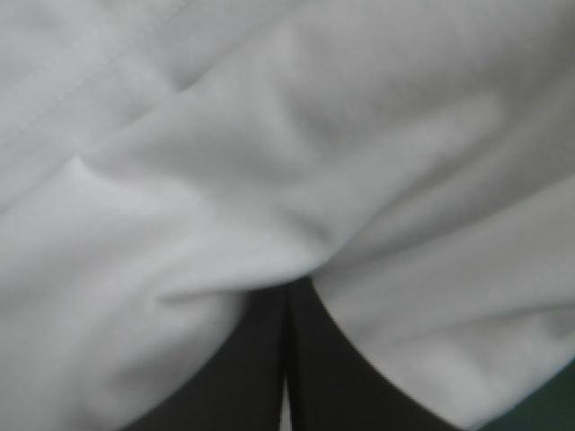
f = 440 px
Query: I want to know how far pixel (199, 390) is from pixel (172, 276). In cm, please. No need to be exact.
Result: Looks like 4 cm.
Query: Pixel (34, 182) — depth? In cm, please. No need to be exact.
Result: Estimated at 10 cm.
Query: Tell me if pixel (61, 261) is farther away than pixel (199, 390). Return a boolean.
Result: True
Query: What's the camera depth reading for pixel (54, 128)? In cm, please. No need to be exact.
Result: It's 10 cm away.
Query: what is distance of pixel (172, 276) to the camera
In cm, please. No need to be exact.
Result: Around 10 cm.
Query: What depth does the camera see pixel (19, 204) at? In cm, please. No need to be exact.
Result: 10 cm, roughly.
